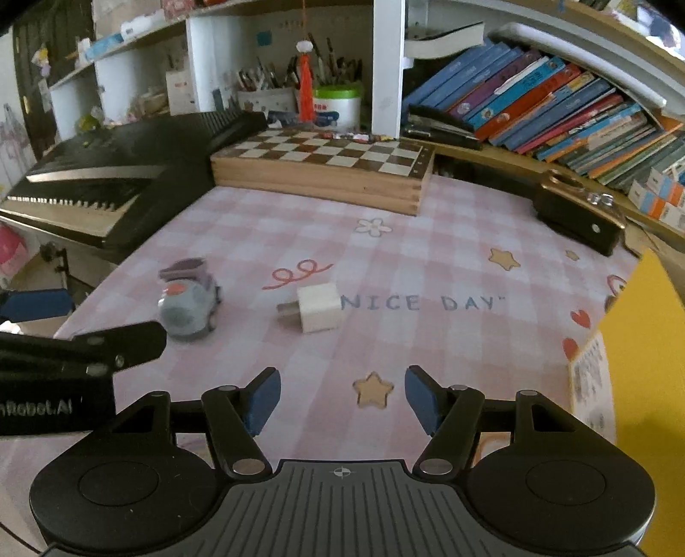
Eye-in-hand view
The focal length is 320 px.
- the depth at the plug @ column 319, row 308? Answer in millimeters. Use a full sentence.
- The camera is separated from the plug @ column 319, row 308 by 216 millimeters.
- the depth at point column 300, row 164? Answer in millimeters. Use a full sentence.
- The camera is separated from point column 300, row 164 by 353 millimeters.
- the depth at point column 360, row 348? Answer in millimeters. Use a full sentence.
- The camera is separated from point column 360, row 348 by 222 millimeters.
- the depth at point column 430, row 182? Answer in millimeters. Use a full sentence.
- The camera is separated from point column 430, row 182 by 421 millimeters.
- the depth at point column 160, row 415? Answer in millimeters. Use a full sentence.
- The camera is separated from point column 160, row 415 by 68 millimeters.
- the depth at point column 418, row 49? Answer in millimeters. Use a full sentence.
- The camera is separated from point column 418, row 49 by 355 millimeters.
